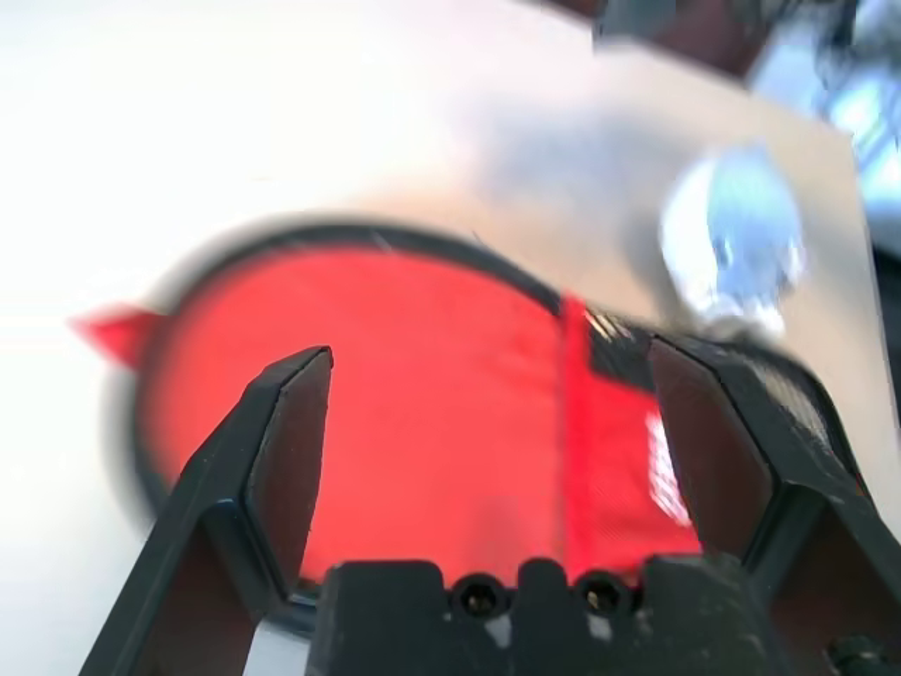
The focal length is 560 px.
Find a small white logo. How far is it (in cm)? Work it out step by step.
Position in the image: (665, 486)
Endpoints: (646, 423), (674, 519)
Size in pixels = sqrt((674 - 646)**2 + (519 - 423)**2) = 100 px
Real size ~ 3.7 cm
Distance from the camera = focal length * real size / size in pixels = 560 * 3.7 / 100 = 20.7 cm
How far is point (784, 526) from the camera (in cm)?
6.9
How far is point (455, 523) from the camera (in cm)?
17.0
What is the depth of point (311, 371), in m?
0.10
